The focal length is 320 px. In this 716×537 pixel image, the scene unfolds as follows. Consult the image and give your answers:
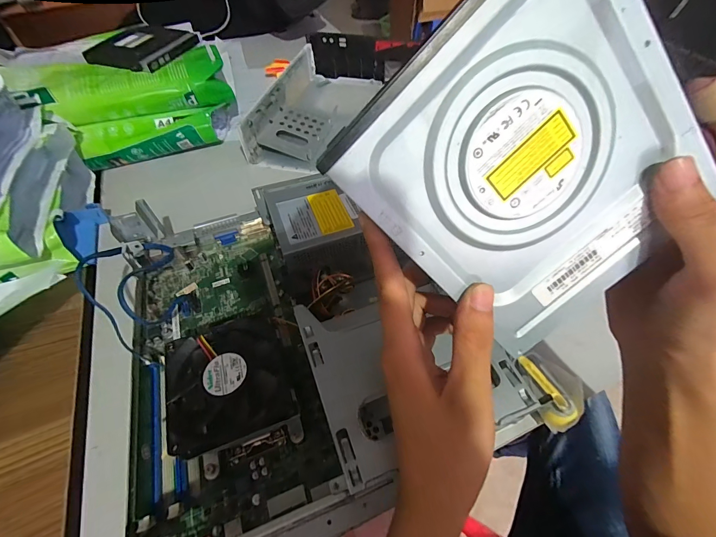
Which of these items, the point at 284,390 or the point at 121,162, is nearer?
the point at 284,390

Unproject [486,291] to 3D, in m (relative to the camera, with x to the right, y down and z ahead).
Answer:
(0.071, 0.012, 0.178)

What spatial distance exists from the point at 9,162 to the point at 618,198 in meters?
0.636

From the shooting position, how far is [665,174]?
16.0 centimetres

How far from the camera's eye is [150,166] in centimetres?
61.0

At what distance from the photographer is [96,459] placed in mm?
299

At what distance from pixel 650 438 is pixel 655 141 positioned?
20.0 centimetres

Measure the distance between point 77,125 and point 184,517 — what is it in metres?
0.591

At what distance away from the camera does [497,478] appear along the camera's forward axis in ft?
2.917

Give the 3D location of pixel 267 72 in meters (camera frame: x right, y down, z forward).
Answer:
(-0.212, -0.457, 0.755)

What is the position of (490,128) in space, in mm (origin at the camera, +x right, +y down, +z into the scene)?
(61, -65, 149)

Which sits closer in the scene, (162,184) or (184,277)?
(184,277)

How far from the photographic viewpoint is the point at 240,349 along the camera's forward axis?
0.273 meters

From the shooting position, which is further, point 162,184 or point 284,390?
point 162,184

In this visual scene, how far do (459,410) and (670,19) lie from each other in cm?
215.2

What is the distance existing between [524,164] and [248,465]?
1.000 feet

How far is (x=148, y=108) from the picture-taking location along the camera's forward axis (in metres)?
0.540

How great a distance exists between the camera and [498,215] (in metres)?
0.167

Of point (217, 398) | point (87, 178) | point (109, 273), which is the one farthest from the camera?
point (87, 178)

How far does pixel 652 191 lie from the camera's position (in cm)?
16.7

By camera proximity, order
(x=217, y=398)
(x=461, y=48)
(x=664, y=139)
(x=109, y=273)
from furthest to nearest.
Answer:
(x=109, y=273), (x=217, y=398), (x=664, y=139), (x=461, y=48)

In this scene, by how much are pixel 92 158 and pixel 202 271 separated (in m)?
0.337

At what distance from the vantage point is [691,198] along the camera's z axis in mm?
157
